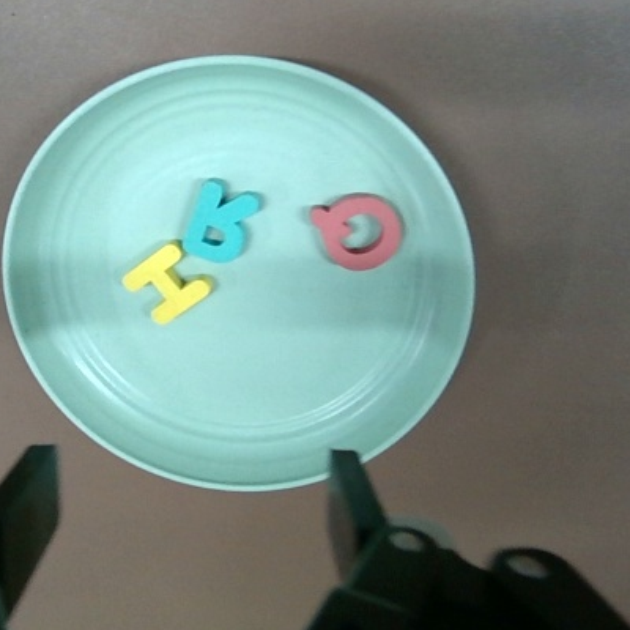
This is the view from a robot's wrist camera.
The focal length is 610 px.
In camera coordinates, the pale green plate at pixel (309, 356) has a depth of 28.7 cm.
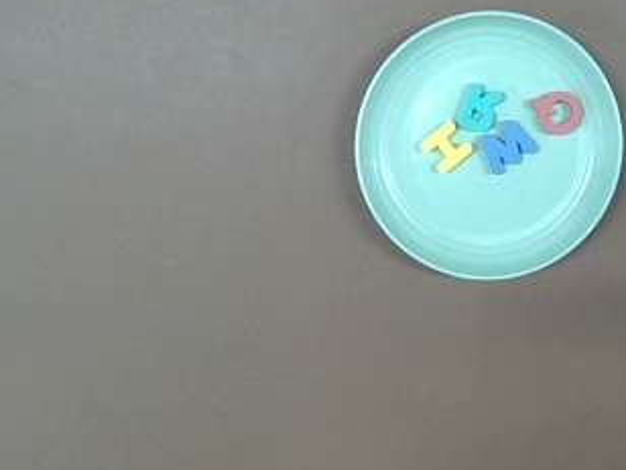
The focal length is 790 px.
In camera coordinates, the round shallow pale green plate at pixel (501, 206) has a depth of 61.4 cm.
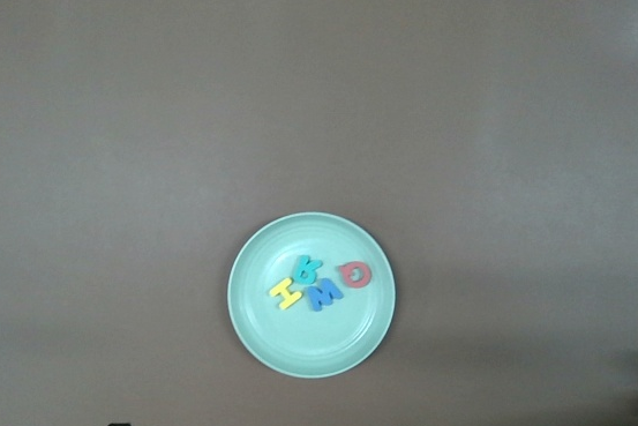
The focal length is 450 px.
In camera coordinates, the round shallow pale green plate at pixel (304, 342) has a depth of 55.9 cm.
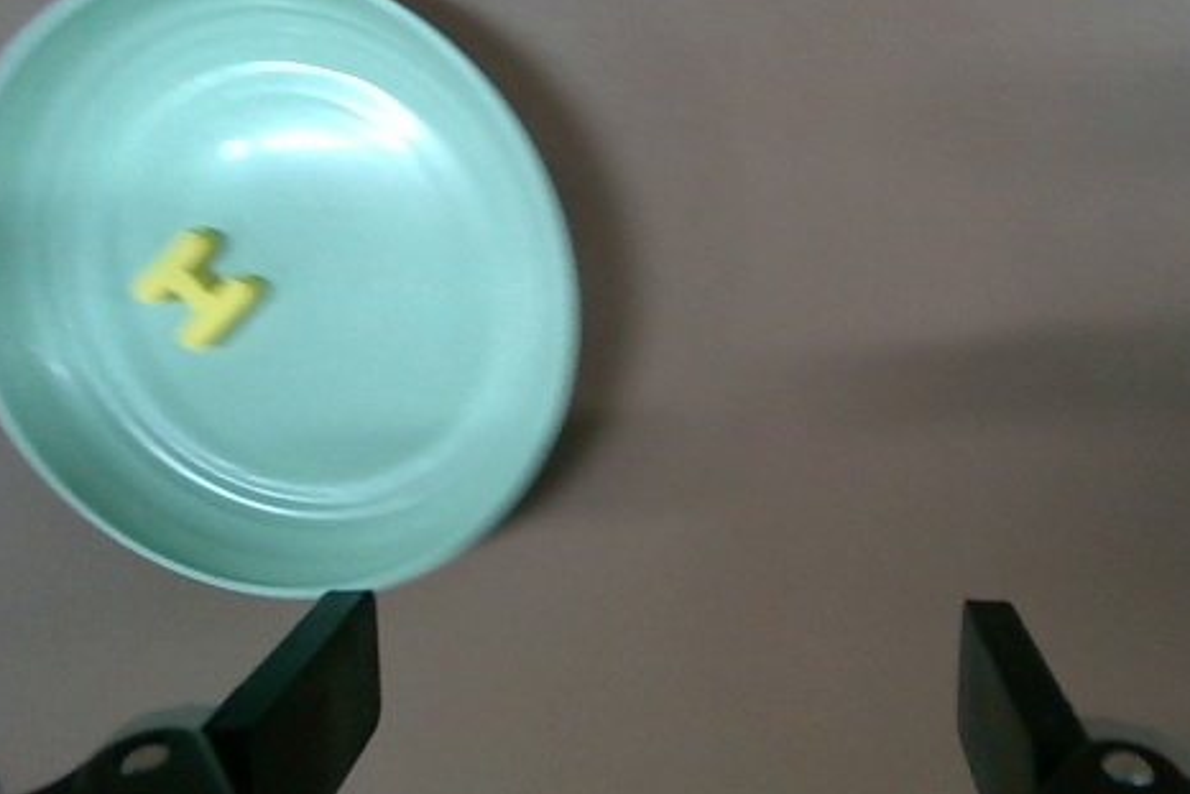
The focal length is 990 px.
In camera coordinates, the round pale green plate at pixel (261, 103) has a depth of 30.6 cm.
